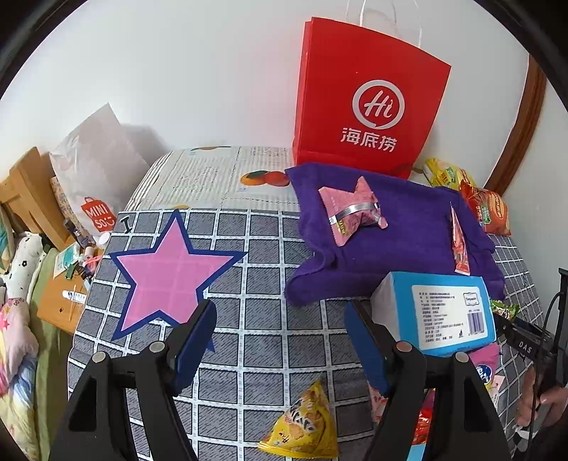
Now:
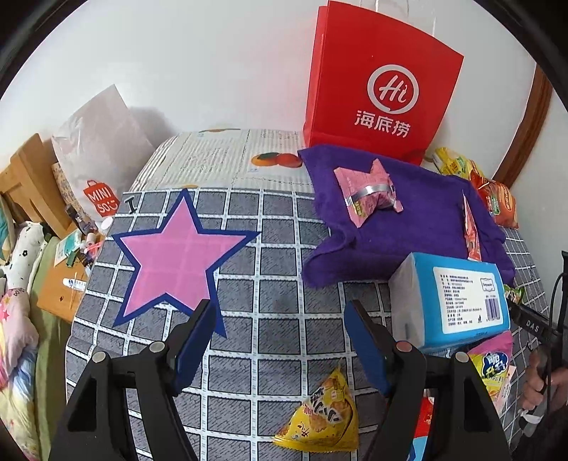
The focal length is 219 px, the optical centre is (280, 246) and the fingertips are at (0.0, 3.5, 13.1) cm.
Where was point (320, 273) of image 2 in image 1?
[302, 292]
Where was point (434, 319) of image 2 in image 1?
[410, 336]
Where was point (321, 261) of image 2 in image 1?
[302, 281]
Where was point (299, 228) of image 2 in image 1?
[284, 248]
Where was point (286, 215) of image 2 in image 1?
[272, 235]
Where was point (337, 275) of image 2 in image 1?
[318, 294]
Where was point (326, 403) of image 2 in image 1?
[302, 413]
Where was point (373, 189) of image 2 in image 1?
[357, 208]
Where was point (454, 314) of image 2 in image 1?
[433, 330]
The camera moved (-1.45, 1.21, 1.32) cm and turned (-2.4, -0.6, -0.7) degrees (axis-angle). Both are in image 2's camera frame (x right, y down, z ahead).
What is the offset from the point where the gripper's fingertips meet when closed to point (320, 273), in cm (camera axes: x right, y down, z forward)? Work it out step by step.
In image 1: (302, 292)
Lens distortion: small
Without the rotation = (302, 292) rotated by (2.4, 0.6, 0.7) degrees = (304, 283)
Parallax in x = 304 - 320 = -16 px
Pixels from centre = 304 - 280 = 24 px
Depth = (focal length * move right - pixels from centre * move ahead) / parallax = (219 * (-1.45) - 24 * 1.32) / (-16) = (-317.55 - 31.68) / (-16) = -349.23 / (-16) = 21.8 cm
Right of the camera = (x - centre x) * depth / focal length = (320 - 280) * 21.8 / 219 = 4.0 cm
Down from the camera = (y - centre y) * depth / focal length = (273 - 246) * 21.8 / 219 = 2.7 cm
Offset = (right, down, depth) - fingertips = (4.0, 2.7, 21.8) - (0.0, 3.5, 13.1) = (4.0, -0.8, 8.7) cm
Would the fingertips close on that exact spot? no
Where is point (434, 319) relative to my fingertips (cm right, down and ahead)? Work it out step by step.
In image 1: (410, 336)
Lens distortion: too large to triangulate
Estimated depth ≈ 14.0 cm
Right of the camera ≈ 12.7 cm
Down from the camera ≈ 6.0 cm
Offset = (right, down, depth) - fingertips = (12.7, 6.0, 14.0) - (0.0, 3.5, 13.1) = (12.7, 2.5, 0.9) cm
Would the fingertips close on that exact spot? no
